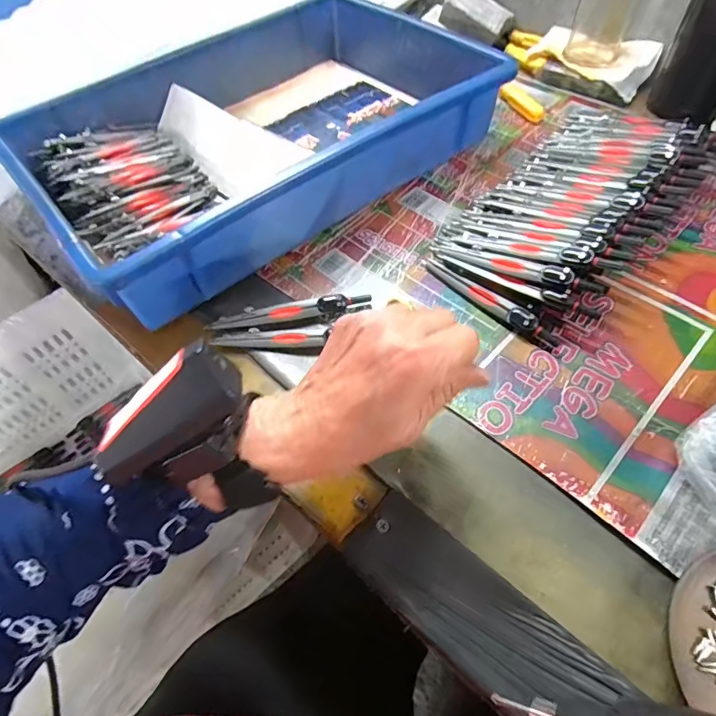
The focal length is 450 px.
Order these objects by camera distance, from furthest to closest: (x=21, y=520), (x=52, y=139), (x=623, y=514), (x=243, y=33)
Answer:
(x=243, y=33) > (x=52, y=139) > (x=623, y=514) > (x=21, y=520)

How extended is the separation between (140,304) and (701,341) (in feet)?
1.345

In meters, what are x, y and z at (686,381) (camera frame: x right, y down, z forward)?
(0.227, 0.017, 0.315)

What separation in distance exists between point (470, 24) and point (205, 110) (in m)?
0.343

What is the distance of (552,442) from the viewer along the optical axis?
0.964ft

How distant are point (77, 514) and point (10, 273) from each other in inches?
28.03

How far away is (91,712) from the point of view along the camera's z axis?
0.402m

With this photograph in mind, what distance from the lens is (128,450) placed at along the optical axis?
0.628ft

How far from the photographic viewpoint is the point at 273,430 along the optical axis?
0.221m

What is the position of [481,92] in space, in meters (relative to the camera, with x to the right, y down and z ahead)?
(0.113, -0.243, 0.428)

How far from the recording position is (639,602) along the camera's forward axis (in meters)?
0.235

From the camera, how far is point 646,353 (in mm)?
330

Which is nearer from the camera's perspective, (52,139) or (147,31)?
(52,139)

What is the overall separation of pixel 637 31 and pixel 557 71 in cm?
8.9

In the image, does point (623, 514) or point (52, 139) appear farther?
point (52, 139)

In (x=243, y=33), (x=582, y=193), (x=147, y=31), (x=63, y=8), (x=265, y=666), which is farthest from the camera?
(x=147, y=31)

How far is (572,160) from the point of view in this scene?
428mm

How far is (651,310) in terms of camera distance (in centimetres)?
35.2

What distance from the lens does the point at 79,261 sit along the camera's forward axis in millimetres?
306

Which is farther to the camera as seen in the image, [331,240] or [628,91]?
[628,91]

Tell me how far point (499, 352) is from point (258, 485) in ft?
0.677

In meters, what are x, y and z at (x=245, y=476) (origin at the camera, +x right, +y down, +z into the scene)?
(-0.054, 0.057, 0.213)

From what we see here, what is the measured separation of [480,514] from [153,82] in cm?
52.6
